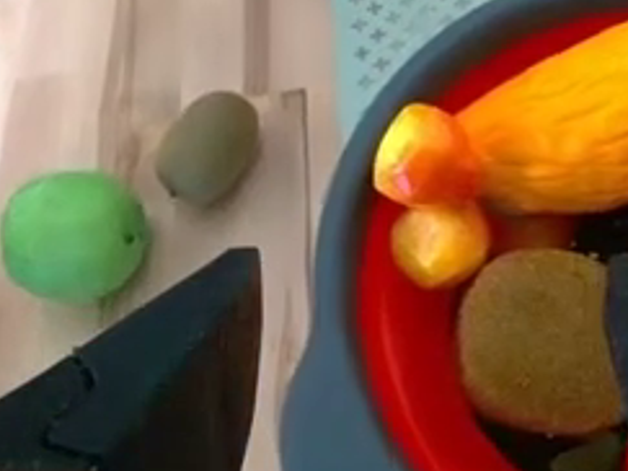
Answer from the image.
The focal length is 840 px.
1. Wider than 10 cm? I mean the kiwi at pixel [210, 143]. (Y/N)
N
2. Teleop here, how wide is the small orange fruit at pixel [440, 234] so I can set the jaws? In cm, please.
2.9 cm
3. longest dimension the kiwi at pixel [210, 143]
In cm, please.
7.2 cm
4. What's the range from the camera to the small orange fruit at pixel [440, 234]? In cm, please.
25.1 cm
